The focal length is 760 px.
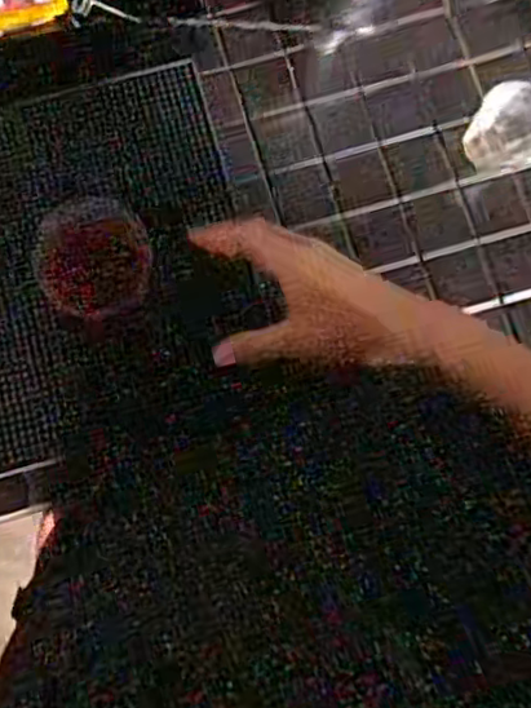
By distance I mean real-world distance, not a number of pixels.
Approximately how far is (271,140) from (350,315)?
20.0 centimetres

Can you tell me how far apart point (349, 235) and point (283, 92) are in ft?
0.446

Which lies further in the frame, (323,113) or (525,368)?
(323,113)

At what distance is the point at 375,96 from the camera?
0.655m

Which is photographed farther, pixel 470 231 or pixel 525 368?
pixel 470 231

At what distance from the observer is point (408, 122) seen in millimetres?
655

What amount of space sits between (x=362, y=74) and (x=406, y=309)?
0.248m

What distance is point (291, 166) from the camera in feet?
2.121

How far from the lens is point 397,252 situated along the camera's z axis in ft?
2.185

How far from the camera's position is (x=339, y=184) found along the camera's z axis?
2.146ft

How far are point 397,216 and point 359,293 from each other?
160mm

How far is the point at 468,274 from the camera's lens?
0.670m

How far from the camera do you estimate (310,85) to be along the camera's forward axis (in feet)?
2.120

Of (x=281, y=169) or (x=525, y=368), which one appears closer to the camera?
(x=525, y=368)

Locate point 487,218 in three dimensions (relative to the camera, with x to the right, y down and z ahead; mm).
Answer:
(182, -116, 660)

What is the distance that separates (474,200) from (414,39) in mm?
150

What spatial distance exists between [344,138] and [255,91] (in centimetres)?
8.7

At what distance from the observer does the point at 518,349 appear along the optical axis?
19.59 inches

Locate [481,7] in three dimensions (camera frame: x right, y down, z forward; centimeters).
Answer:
(19.2, -30.8, 66.7)

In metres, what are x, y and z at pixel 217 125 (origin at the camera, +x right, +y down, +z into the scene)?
(-0.040, -0.194, 0.630)

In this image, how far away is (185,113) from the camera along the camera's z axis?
2.042 ft
